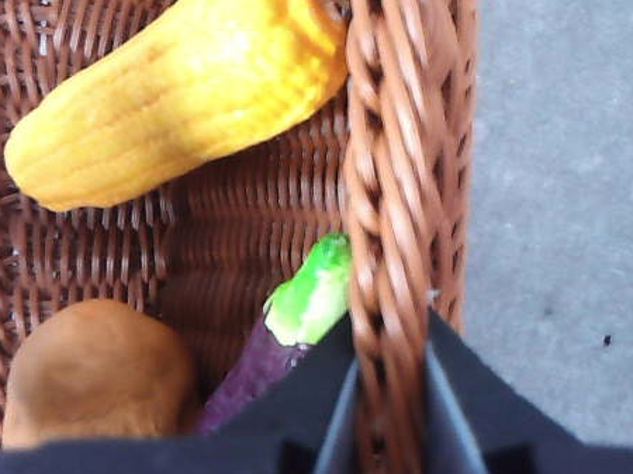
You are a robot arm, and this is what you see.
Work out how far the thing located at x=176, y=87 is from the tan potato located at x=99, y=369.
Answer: 0.084 m.
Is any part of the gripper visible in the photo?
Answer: Yes, at the bottom
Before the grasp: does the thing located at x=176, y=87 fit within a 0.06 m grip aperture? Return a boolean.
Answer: True
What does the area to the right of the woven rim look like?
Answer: It is a plain, flat grey surface with a small dark speck on it.
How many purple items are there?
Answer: One
